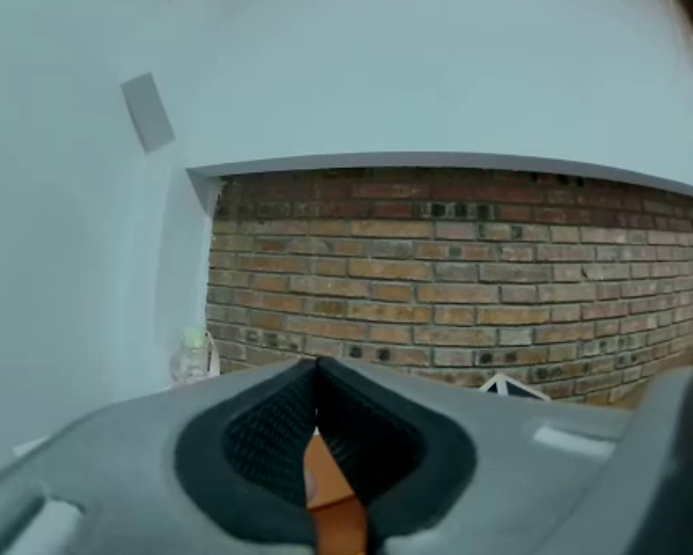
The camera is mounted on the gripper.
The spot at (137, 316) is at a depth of 22.4 inches.
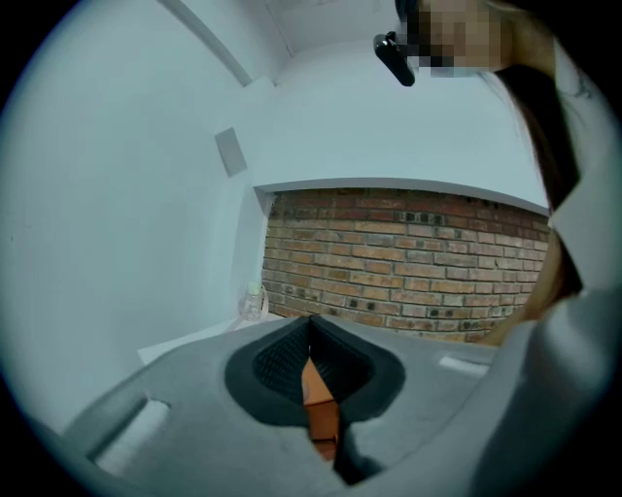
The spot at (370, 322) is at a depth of 23.2 inches.
